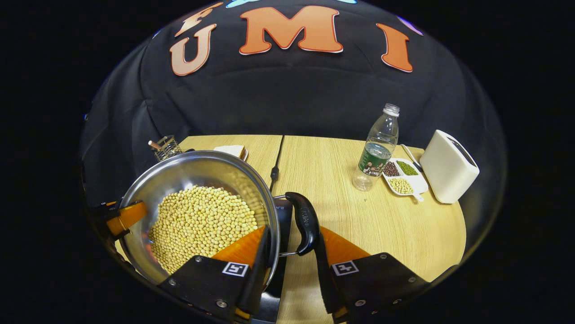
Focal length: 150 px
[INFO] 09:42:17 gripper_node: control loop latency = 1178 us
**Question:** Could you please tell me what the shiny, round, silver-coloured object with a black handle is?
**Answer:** It is a metal cooking pot.

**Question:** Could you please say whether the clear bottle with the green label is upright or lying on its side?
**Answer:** It is upright.

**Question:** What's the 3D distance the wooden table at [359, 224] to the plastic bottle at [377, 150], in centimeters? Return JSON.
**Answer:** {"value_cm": 16.6}

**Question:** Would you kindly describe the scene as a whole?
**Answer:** A gripper with black and orange fingers is positioned over a light wooden tabletop, where a pan holds many pale yellow beans. Further back are a clear bottle with a green label, a white divided dish of small items and a white box-like object. A dark cloth backdrop with large colourful letters hangs behind.

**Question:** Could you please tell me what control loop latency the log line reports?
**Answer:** 1178 us

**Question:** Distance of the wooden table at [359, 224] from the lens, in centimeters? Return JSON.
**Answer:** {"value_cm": 24.0}

